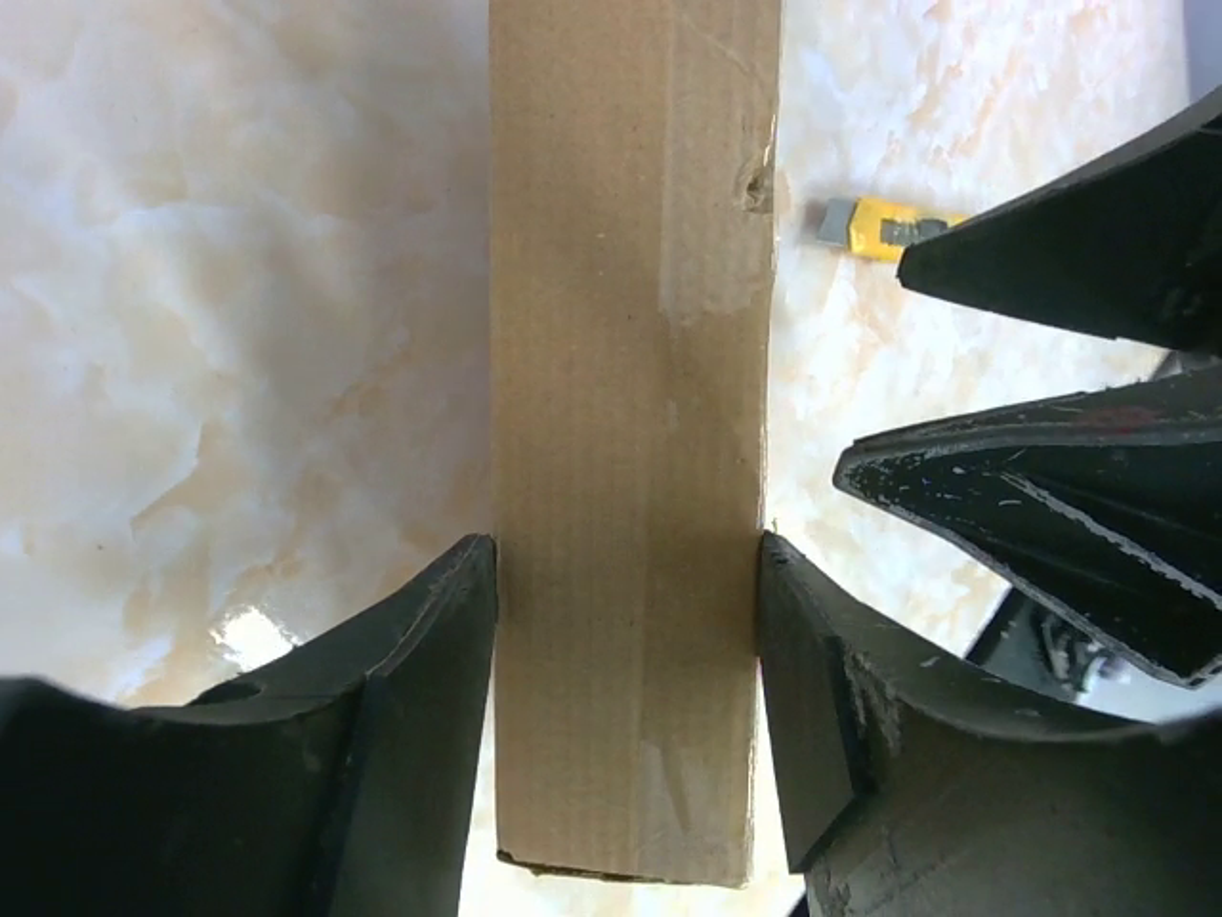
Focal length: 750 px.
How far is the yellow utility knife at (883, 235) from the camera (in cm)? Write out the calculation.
True span ≈ 2.3 cm
Edge pixels: (879, 258), (890, 204)
Apparent span = √((890 − 879)² + (258 − 204)²) = 55 px
Depth = focal length × true span ÷ apparent span = 750 × 2.3 ÷ 55 = 31.4 cm
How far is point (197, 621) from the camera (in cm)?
17.4
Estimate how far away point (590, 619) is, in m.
0.141
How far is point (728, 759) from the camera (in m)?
0.143
